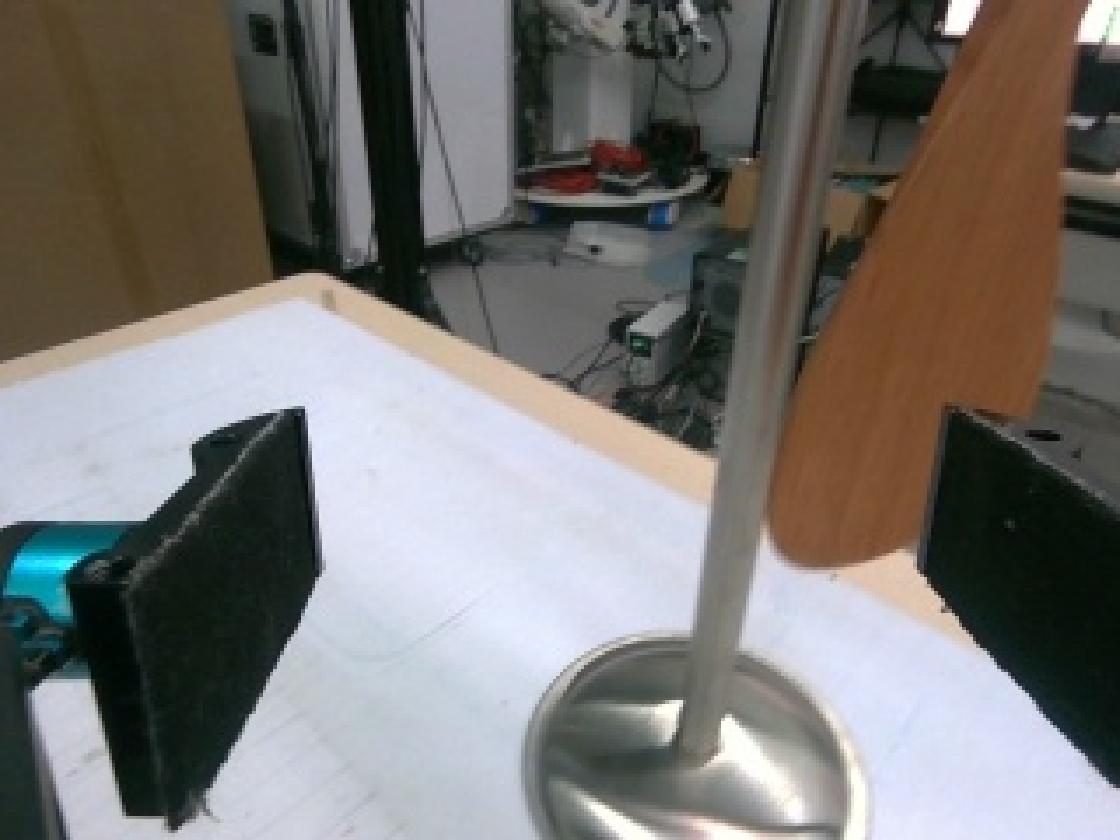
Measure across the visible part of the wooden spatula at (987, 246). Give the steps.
True span ≈ 11.3 cm
Edges: (829, 566), (1073, 74)
Span in pixels = √((1073 − 829)² + (566 − 74)²) = 549 px
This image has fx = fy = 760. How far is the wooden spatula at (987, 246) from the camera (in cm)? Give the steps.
Distance = focal length × true span ÷ span in pixels = 760 × 11.3 ÷ 549 = 15.6 cm
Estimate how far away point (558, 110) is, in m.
3.289
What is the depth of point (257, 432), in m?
0.086
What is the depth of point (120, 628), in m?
0.061
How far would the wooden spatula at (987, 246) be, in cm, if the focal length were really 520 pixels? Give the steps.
Distance = focal length × true span ÷ span in pixels = 520 × 11.3 ÷ 549 = 10.7 cm
